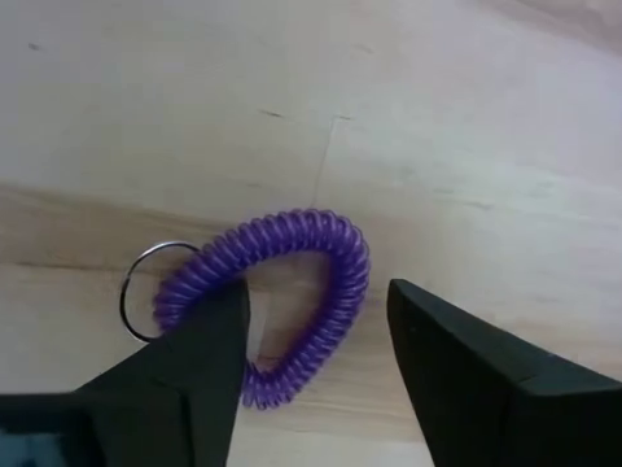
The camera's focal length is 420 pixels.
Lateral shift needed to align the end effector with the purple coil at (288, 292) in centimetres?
1.0 to the left
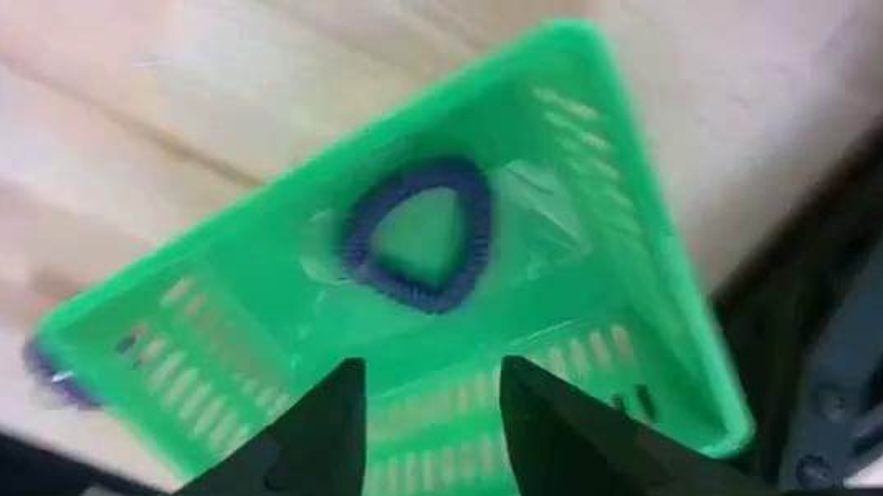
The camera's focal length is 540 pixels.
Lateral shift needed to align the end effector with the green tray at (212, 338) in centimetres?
7.3 to the left
